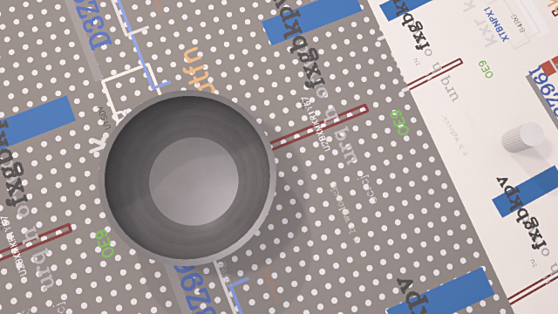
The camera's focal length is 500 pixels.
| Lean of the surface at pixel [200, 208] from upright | 90 deg |
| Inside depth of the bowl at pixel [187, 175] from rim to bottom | 3.4 centimetres |
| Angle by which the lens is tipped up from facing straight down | 10 deg |
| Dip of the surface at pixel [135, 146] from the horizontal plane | 46 deg |
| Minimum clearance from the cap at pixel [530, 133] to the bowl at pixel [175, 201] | 19.3 centimetres |
